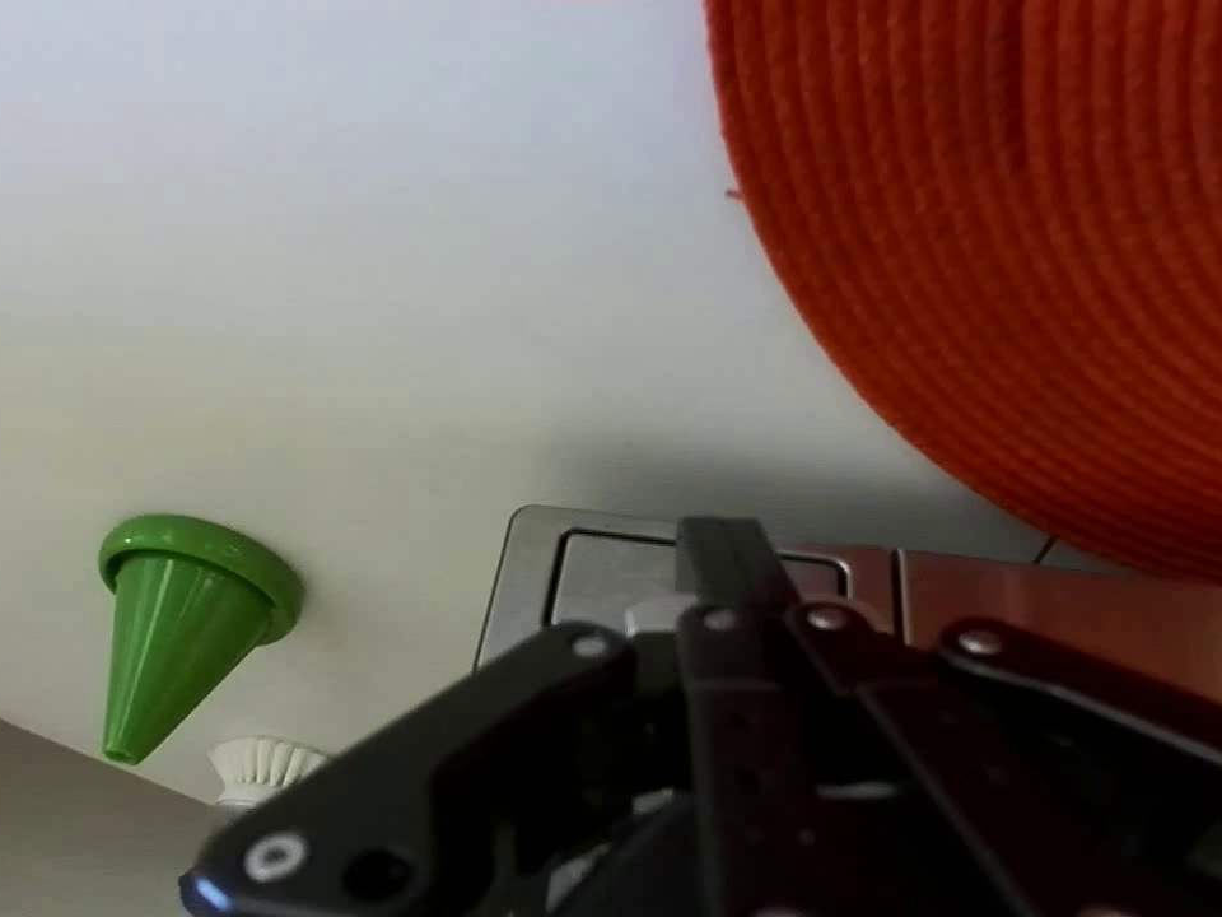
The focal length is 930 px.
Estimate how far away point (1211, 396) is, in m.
0.19
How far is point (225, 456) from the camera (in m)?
0.28
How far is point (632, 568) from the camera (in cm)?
21.1
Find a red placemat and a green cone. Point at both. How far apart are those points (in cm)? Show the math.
Red placemat: pixel (1052, 176), depth ~ 16.1 cm
Green cone: pixel (209, 594), depth ~ 30.5 cm
Gap in the image plane ~ 21.9 cm
Depth gap = 30.5 - 16.1 = 14.4 cm
Distance = sqrt(gap in the image plane**2 + depth gap**2) = sqrt(21.9**2 + 14.4**2) = 26.2 cm
